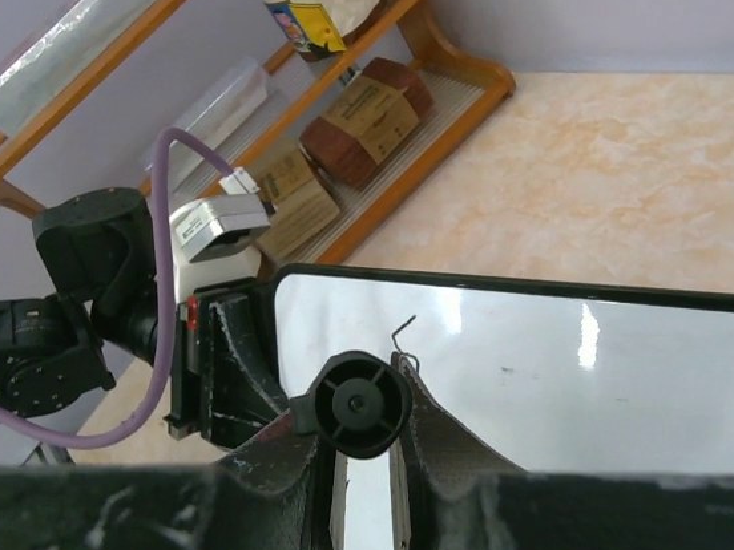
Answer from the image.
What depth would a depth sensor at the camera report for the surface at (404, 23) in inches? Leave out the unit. 27.1
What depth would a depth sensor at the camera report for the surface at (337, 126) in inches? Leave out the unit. 25.1
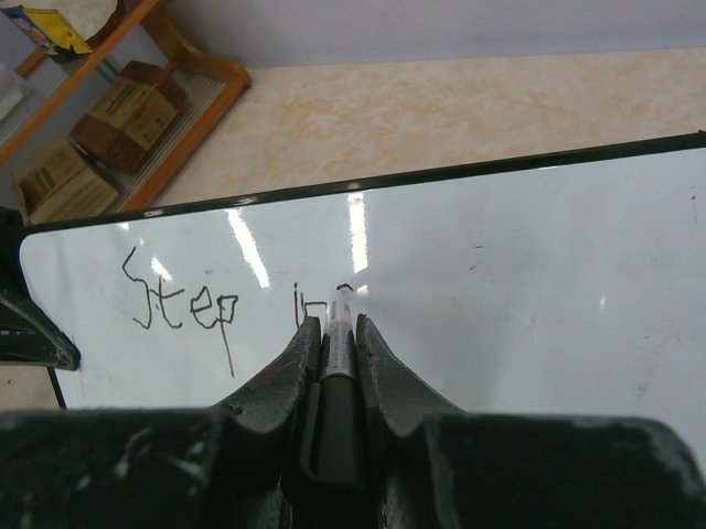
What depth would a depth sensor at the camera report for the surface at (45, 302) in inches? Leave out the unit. 11.9
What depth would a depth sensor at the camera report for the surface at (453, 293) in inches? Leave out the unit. 8.3
